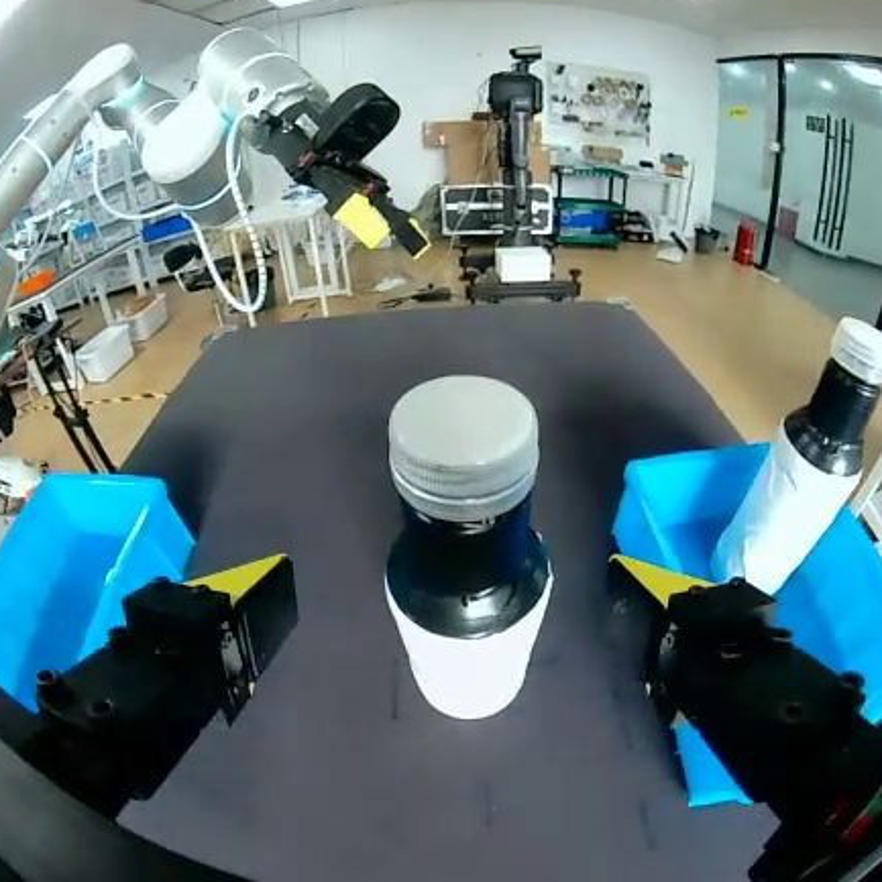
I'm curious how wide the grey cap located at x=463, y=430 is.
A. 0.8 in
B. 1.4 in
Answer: B. 1.4 in
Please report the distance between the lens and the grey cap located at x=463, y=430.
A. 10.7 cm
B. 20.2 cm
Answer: A. 10.7 cm
